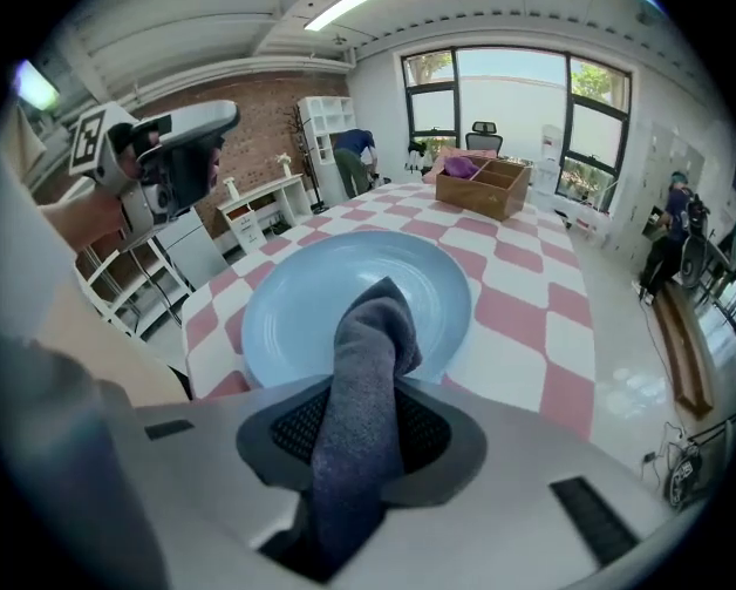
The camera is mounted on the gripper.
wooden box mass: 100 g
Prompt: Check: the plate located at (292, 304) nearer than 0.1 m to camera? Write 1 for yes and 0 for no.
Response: 0

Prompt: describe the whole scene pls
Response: A wrist-view fisheye shot of a table with a checkered cover, a blue plate and a wooden divided box, with a gripper holding a dark cloth in front. A second handheld gripper with a square marker is at the left. Behind are a brick wall, white shelves, big windows and a couple of people in the room.

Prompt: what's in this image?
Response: A gripper is holding a dark grey cloth over a blue plate on a pink and white checkered tablecloth.

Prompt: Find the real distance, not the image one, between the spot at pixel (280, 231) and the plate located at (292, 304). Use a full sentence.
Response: The real-world distance between the spot at pixel (280, 231) and the plate located at (292, 304) is approximately 2.79 m.

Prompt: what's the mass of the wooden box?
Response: The wooden box has a mass of 100 g.

